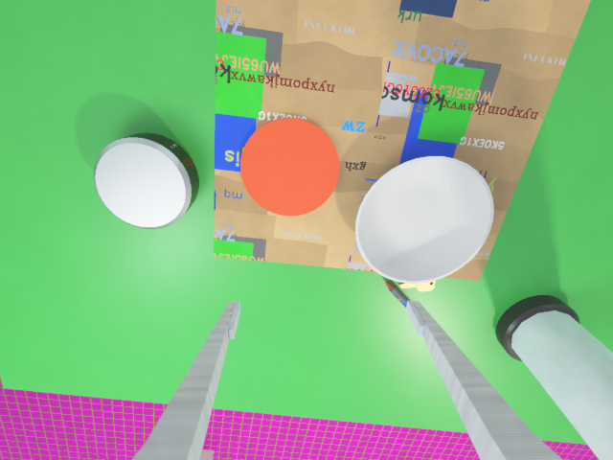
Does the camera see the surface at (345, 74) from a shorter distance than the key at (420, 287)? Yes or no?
yes
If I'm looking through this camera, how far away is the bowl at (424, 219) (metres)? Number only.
0.345
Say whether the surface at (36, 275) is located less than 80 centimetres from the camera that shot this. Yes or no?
yes
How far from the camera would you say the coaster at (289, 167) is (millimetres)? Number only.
318
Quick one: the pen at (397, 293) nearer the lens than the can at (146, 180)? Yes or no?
no
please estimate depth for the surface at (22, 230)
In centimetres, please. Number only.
34.2
